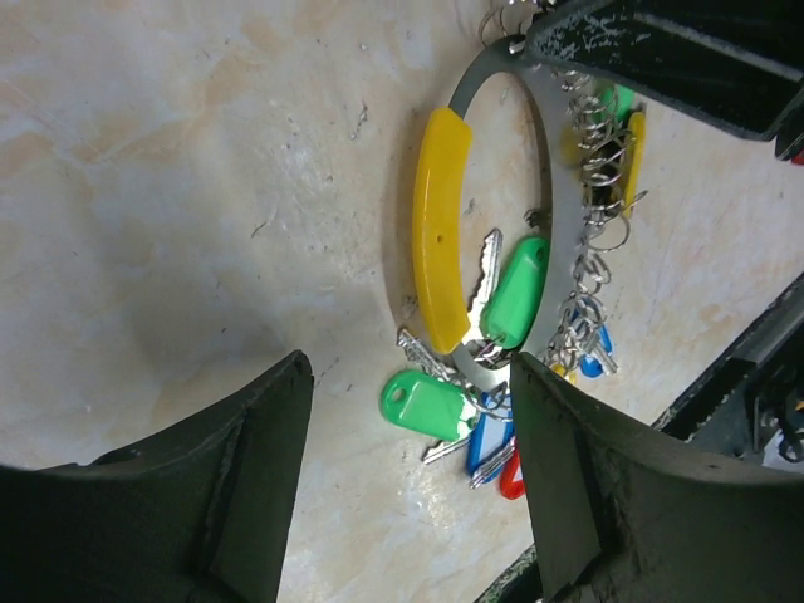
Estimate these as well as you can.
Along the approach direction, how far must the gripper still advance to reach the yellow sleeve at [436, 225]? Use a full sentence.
Looking down the gripper's axis, the fingertips are behind the yellow sleeve at [436, 225] by 0.042 meters.
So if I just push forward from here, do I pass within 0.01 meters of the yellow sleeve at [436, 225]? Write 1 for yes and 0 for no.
0
